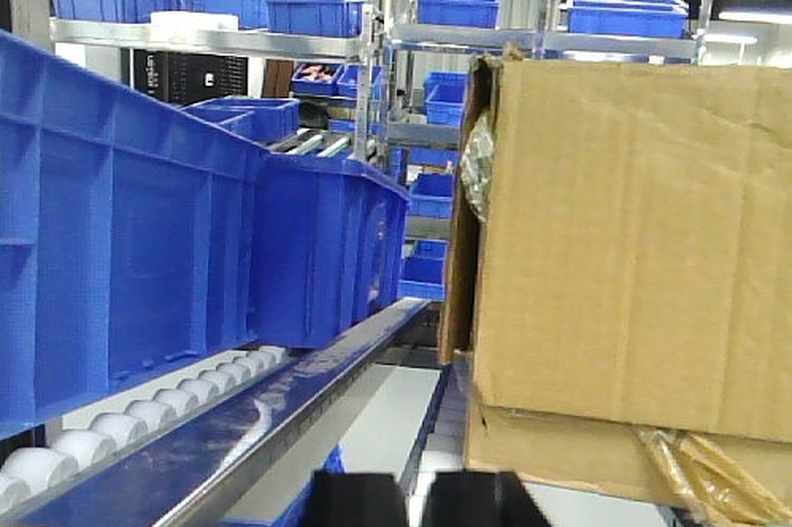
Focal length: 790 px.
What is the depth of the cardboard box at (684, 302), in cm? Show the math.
True span ≈ 19.4 cm
Opposite edges: (678, 506), (693, 67)
Span in the image = √((693 - 678)² + (506 - 67)²) = 439 px
Depth = focal length × true span / span in the image = 790 × 19.4 / 439 = 34.9 cm
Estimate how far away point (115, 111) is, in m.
0.398
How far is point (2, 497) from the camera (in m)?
0.306
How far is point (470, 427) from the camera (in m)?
0.380
